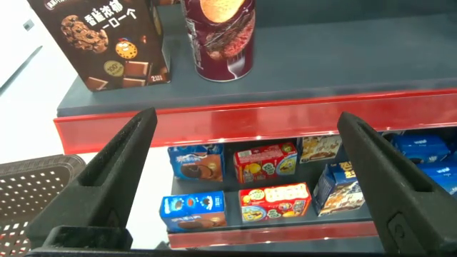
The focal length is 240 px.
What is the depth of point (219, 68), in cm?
24.0
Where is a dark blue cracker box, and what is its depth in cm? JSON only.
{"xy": [193, 211], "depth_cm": 49.3}
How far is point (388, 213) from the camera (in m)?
0.09
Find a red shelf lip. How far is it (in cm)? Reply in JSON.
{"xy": [398, 110], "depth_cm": 23.6}
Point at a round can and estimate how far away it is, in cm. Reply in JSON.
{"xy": [219, 18], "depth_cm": 20.1}
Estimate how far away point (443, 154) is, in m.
0.53
